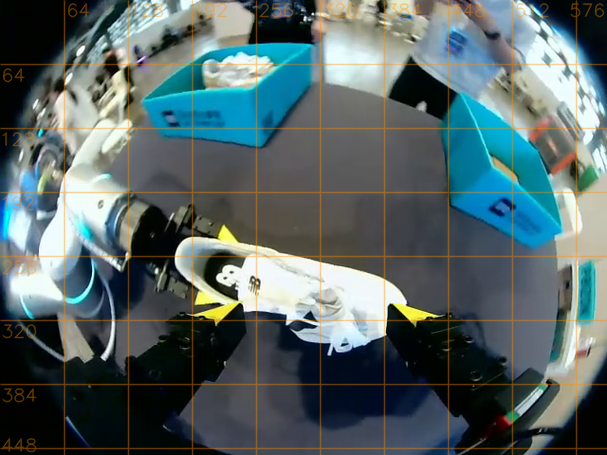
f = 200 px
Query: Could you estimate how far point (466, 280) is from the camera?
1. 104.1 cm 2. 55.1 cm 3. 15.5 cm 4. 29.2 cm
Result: 4. 29.2 cm
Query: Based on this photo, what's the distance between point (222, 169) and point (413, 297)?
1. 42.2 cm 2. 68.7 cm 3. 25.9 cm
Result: 1. 42.2 cm
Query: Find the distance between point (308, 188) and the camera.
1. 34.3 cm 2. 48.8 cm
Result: 1. 34.3 cm
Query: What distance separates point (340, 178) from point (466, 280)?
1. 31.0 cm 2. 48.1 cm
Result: 1. 31.0 cm
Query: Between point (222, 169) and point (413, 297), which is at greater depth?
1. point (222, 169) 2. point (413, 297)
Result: 1. point (222, 169)
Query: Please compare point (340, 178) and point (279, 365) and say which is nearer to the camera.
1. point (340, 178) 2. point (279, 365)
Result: 2. point (279, 365)
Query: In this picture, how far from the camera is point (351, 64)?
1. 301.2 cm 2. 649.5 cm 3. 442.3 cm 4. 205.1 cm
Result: 4. 205.1 cm
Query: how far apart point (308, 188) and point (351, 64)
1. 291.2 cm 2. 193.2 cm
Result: 1. 291.2 cm
